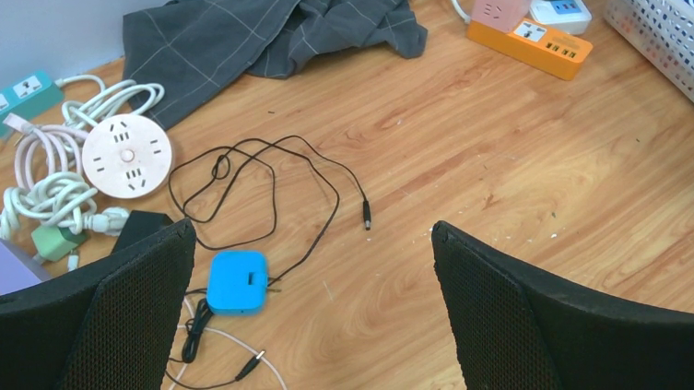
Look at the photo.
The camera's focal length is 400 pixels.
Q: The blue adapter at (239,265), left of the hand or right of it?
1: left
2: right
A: 1
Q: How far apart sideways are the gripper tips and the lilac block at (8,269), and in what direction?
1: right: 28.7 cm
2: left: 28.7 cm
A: 2
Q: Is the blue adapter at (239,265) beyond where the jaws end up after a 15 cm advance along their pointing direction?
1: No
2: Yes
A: 1
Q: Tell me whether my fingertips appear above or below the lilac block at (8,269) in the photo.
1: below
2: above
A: 2
